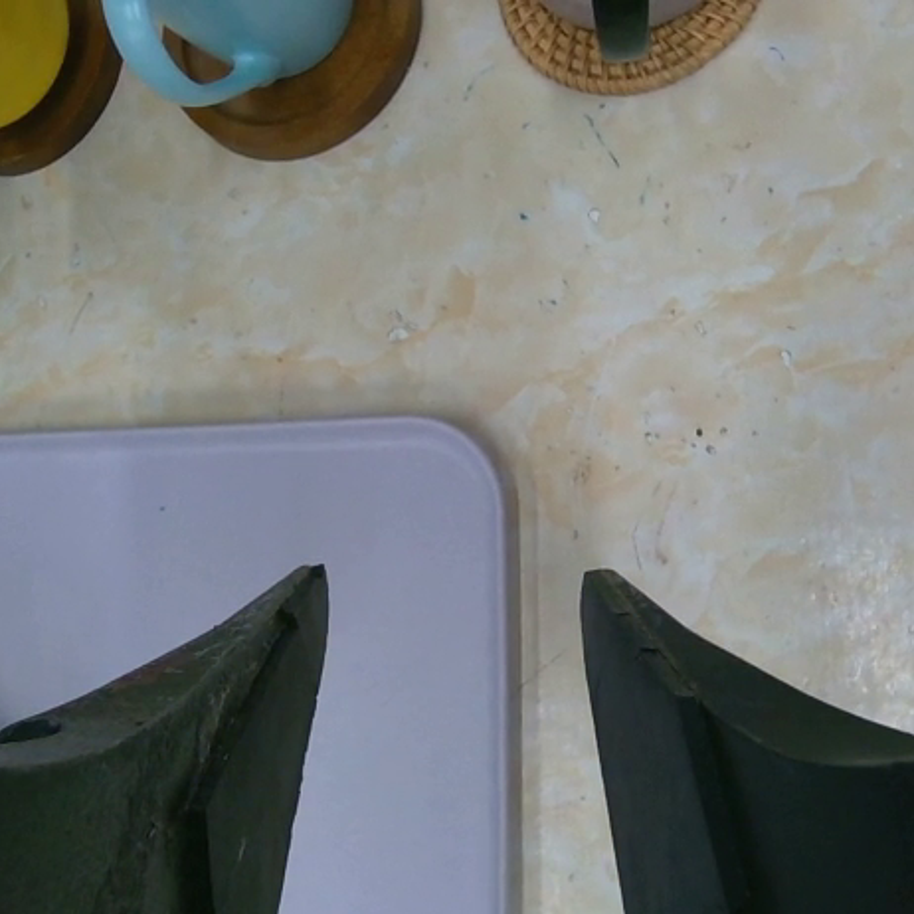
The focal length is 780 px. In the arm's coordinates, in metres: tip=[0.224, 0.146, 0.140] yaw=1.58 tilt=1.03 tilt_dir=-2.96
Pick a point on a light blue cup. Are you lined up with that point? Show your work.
Light blue cup: pixel (270, 40)
Spot straight below the gripper: (557, 586)
Error right in the image: about -0.092 m
Error up in the image: about 0.190 m
Image right, in the arm's axes = (cos(yaw), sin(yaw)) = (cos(1.58), sin(1.58)) = (-0.009, 1.000)
Image up, in the arm's axes = (-sin(yaw), cos(yaw)) = (-1.000, -0.009)
Move = error right * image right + error up * image up = -0.092 * (-0.009, 1.000) + 0.190 * (-1.000, -0.009) = (-0.189, -0.094) m
Goal = tip + move = (0.224, 0.146) + (-0.189, -0.094) = (0.035, 0.052) m
Length of the move = sqrt((-0.189)^2 + (-0.094)^2) = 0.211 m
Lined up (within 0.02 m)? 0.211 >= 0.02, so no
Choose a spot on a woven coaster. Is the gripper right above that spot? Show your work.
Woven coaster: pixel (560, 48)
Spot straight below the gripper: (557, 586)
Error right in the image: about 0.006 m
Error up in the image: about 0.195 m
Image right, in the arm's axes = (cos(yaw), sin(yaw)) = (cos(1.58), sin(1.58)) = (-0.009, 1.000)
Image up, in the arm's axes = (-sin(yaw), cos(yaw)) = (-1.000, -0.009)
Move = error right * image right + error up * image up = 0.006 * (-0.009, 1.000) + 0.195 * (-1.000, -0.009) = (-0.195, 0.004) m
Goal = tip + move = (0.224, 0.146) + (-0.195, 0.004) = (0.029, 0.150) m
Length of the move = sqrt((-0.195)^2 + 0.004^2) = 0.195 m
Lined up (within 0.02 m)? 0.195 >= 0.02, so no
